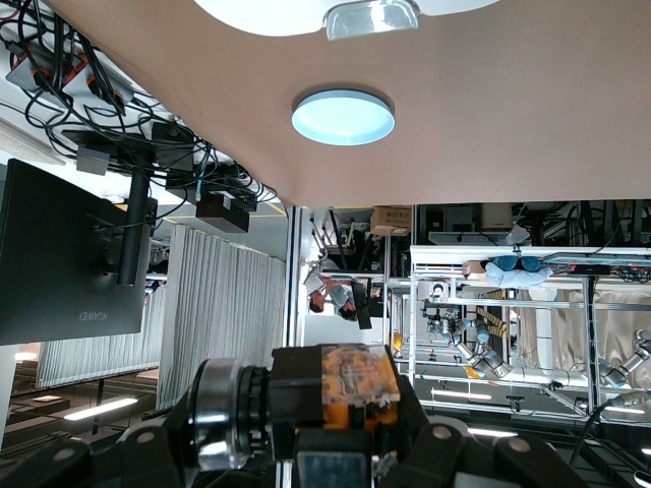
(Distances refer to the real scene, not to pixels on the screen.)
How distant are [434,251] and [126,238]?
6.066 feet

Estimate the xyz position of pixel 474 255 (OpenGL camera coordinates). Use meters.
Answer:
(0.878, -0.060, -2.354)

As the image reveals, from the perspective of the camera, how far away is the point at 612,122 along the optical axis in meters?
0.672

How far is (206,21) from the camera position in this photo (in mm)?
490

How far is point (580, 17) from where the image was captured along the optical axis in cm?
45.0

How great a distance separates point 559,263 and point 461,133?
178.4 cm

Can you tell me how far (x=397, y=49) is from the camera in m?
0.523

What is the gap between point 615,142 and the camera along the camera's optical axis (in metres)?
0.749

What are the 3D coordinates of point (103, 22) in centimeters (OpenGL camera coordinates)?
(-28.9, 28.7, -50.2)

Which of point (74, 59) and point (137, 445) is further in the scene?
point (74, 59)

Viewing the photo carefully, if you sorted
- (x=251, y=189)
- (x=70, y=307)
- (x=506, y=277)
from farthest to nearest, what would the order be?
(x=506, y=277)
(x=251, y=189)
(x=70, y=307)

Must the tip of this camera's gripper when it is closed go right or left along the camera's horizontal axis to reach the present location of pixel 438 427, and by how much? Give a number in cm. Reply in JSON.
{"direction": "right", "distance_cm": 4.2}

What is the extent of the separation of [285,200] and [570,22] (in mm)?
919

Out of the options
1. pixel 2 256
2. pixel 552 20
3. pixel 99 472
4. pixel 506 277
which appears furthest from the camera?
pixel 506 277

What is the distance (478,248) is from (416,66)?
1.869m

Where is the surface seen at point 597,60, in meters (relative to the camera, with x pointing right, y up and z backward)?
(0.359, 0.247, -0.519)

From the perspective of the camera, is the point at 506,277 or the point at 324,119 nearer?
the point at 324,119

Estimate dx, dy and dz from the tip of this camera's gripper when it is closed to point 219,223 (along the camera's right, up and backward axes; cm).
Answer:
(-30.5, 12.5, -97.9)

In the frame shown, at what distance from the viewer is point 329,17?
26.7 centimetres

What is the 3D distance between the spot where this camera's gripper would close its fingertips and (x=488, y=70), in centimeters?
55.3

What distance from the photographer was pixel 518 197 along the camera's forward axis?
1.114 m

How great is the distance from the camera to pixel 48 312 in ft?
2.405

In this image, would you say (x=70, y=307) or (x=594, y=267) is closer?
(x=70, y=307)

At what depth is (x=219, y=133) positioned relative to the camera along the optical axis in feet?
2.638

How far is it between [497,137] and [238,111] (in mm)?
494

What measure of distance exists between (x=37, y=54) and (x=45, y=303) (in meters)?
0.431

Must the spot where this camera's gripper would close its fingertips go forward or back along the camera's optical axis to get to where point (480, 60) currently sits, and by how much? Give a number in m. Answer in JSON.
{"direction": "forward", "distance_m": 0.370}
